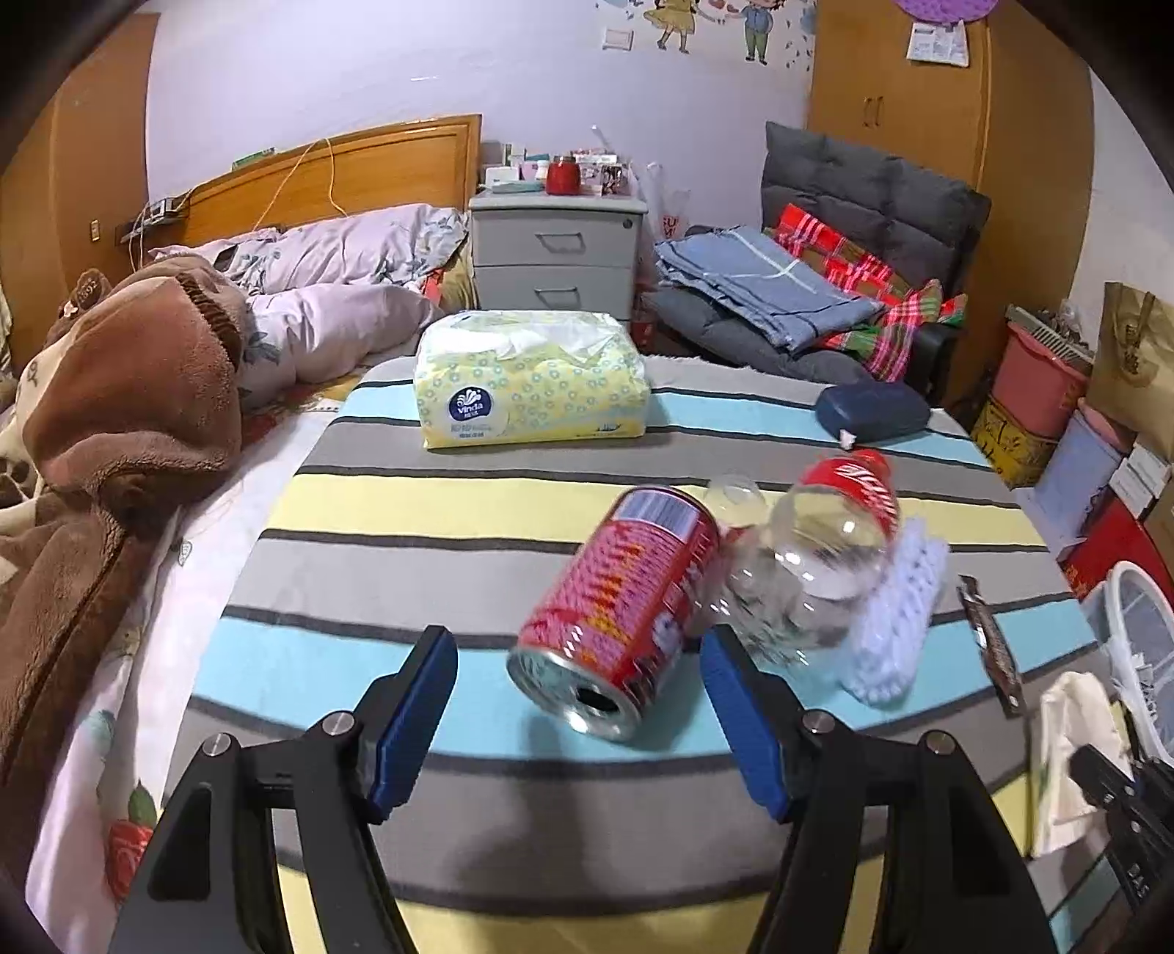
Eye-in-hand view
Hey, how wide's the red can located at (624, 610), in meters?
Roughly 0.045m
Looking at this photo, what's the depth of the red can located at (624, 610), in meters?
Roughly 0.131m
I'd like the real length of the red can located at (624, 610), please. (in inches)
Roughly 3.7in
